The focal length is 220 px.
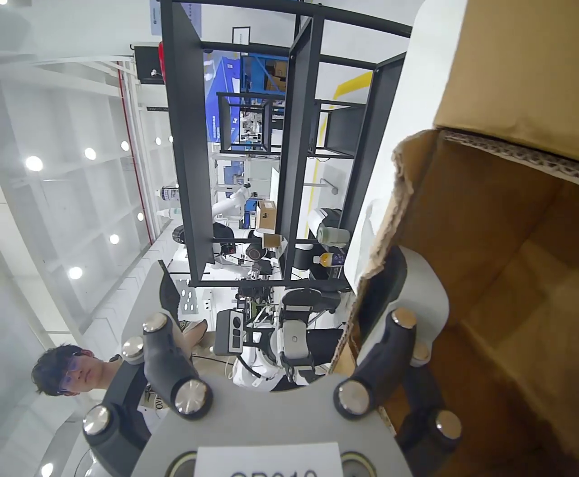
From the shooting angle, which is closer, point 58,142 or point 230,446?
point 230,446

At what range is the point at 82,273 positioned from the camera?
370.4 cm

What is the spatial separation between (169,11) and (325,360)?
1.11m

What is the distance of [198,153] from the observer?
0.69 metres

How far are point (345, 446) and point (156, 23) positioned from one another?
3.79 meters

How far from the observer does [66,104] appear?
3.16 meters

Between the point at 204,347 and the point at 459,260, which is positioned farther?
the point at 204,347

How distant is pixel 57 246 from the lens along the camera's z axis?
330.1 centimetres

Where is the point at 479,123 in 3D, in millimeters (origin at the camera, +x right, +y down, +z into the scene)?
(103, -61, 108)

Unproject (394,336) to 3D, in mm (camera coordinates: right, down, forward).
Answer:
(36, 32, 71)

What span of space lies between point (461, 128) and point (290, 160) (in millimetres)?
655

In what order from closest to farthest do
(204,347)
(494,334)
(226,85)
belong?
(494,334)
(204,347)
(226,85)

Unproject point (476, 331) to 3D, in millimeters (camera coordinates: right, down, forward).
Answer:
(234, 113, 256)

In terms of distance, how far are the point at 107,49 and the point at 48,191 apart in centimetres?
225.2

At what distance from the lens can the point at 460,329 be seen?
0.27 meters

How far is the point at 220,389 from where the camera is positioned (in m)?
0.06

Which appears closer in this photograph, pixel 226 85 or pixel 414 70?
pixel 414 70

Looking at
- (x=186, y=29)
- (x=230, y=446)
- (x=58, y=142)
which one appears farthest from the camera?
(x=58, y=142)

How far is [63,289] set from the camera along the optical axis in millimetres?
3384

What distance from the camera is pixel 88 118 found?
11.811ft

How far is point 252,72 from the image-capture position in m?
2.29

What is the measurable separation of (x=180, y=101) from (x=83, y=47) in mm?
3497

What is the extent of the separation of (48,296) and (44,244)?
78.8cm
